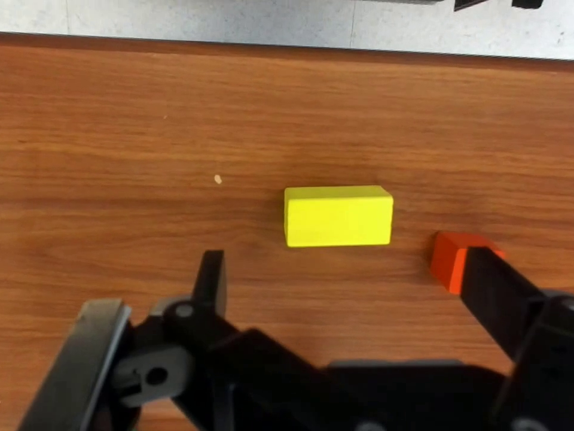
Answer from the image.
The estimated depth of the block at 338,219 from the camera is 0.254 m.
From the viewpoint of this photo, the spot at pixel 222,156 is 0.267 m away.
From the lens, the spot at pixel 487,337 is about 0.320 m away.
The spot at pixel 269,147 has a depth from the camera of 0.267 m.
The distance from the block at 338,219 to the spot at pixel 143,367 is 0.163 m.
